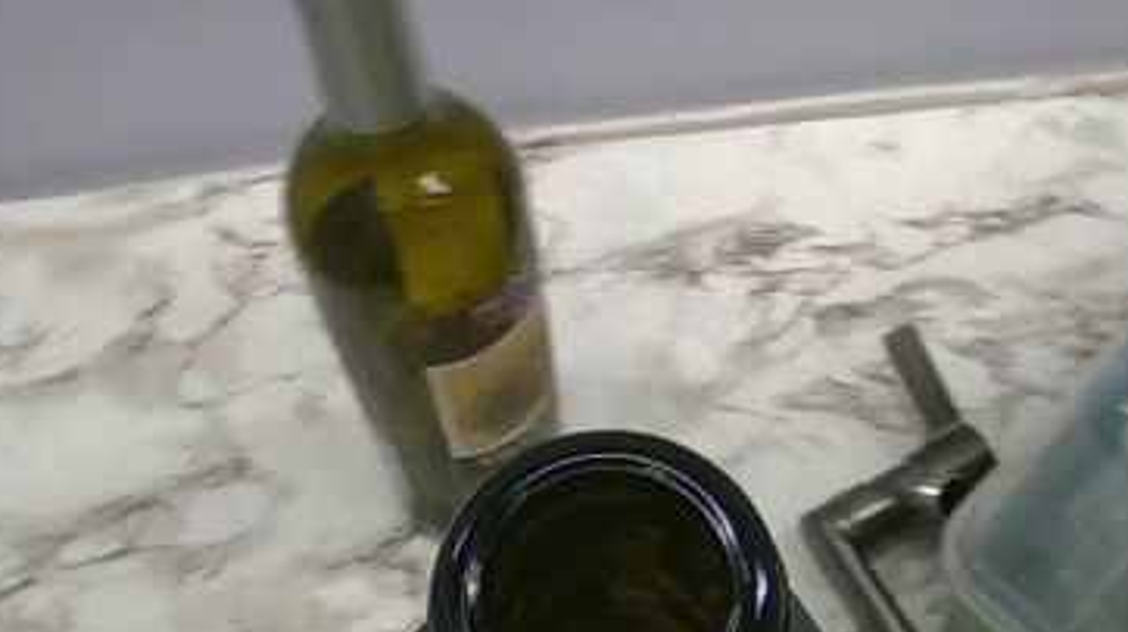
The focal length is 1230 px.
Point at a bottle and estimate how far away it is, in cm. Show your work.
Position in the image: (403, 194)
Edge pixels: (289, 218), (496, 133)
Size in the image = √((496 − 289)² + (218 − 133)²) = 224 px
Real size ≈ 6.5 cm
Distance from the camera = focal length × real size ÷ size in the image = 1230 × 6.5 ÷ 224 = 35.7 cm
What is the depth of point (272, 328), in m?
0.56
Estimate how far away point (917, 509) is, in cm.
49.8
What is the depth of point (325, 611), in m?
0.50
